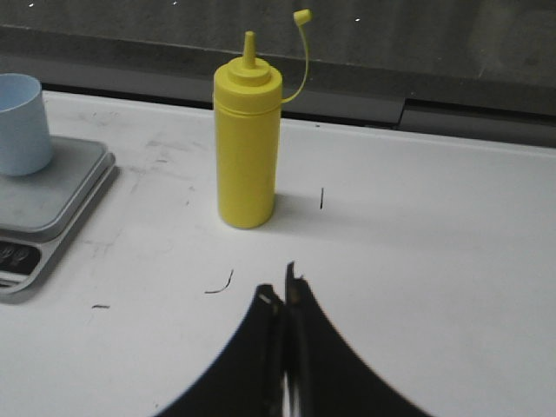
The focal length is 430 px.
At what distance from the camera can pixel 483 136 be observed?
62.6 centimetres

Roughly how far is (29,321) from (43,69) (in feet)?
1.38

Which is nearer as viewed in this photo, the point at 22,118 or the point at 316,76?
the point at 22,118

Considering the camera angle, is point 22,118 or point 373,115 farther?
point 373,115

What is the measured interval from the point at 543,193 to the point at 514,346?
248 mm

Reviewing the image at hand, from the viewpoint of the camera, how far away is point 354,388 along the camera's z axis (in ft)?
0.22

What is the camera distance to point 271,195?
462mm

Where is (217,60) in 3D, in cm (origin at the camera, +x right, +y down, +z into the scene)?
(-7.9, -18.8, 58.5)

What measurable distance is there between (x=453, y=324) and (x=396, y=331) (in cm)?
5.4

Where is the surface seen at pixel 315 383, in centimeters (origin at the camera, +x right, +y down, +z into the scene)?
(0.6, 3.0, 6.9)

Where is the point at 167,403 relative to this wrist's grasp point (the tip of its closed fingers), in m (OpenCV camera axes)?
(-0.085, 0.124, 0.211)

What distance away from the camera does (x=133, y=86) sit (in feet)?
2.10

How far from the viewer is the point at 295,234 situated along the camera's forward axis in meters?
0.47

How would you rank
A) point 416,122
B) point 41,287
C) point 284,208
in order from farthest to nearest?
point 416,122 > point 284,208 > point 41,287

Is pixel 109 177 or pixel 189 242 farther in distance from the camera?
pixel 109 177

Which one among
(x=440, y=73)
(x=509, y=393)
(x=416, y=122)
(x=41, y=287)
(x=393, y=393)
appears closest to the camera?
(x=393, y=393)

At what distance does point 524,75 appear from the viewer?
575 millimetres

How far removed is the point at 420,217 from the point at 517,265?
0.352 feet

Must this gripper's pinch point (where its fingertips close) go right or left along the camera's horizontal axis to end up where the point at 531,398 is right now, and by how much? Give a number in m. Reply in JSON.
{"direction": "right", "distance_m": 0.201}

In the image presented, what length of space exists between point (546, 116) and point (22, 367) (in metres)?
0.68

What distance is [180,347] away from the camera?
361 mm

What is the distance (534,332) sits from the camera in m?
0.39

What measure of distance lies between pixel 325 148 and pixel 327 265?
0.679 feet

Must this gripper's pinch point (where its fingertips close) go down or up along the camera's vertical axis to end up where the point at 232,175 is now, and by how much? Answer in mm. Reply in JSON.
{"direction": "up", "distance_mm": 54}

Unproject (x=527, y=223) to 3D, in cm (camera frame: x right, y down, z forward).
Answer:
(29.1, 2.9, 49.9)

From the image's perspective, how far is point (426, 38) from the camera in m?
0.65

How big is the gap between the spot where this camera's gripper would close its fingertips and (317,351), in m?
0.04
